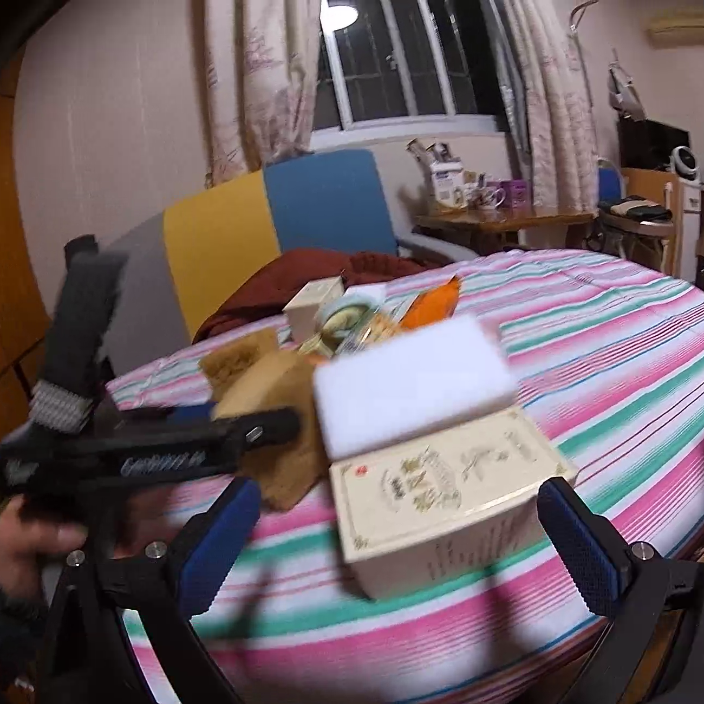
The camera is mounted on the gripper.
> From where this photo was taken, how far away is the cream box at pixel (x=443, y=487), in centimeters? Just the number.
12.6
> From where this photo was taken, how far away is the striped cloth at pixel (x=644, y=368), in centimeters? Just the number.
24.0
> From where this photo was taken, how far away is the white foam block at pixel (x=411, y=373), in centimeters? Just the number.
16.6
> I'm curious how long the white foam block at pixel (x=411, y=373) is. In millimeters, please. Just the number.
100
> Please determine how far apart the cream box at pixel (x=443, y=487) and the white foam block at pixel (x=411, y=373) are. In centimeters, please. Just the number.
6.2
